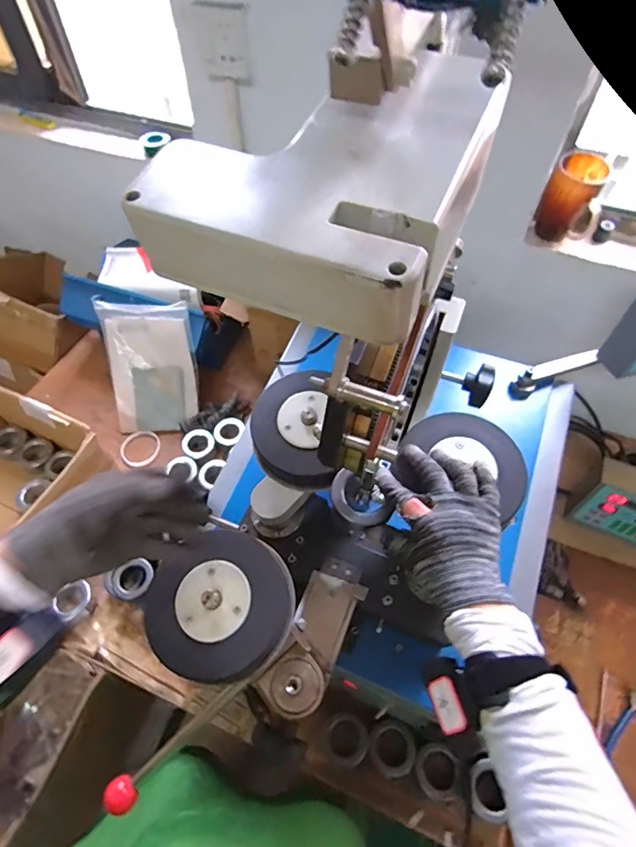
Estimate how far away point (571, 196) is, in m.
0.722
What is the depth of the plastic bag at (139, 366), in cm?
98.8
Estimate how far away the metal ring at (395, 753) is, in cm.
67.5
